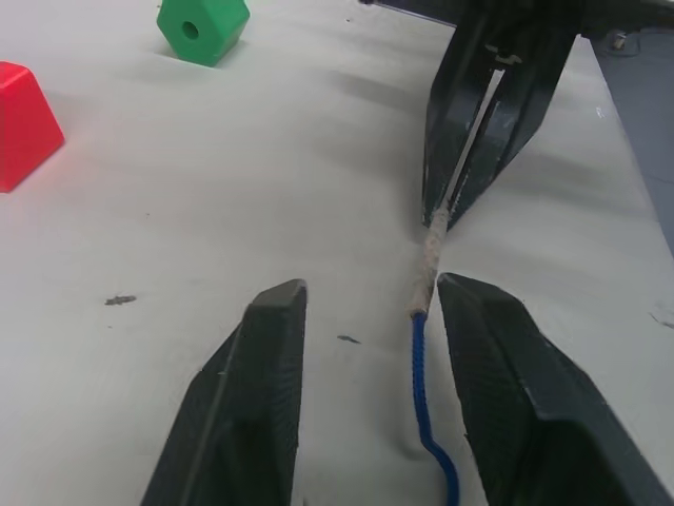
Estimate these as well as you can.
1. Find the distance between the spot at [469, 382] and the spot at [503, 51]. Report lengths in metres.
It comes to 0.100 meters.
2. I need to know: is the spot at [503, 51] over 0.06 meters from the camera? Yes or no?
yes
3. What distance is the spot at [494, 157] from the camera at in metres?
0.119 meters, roughly.
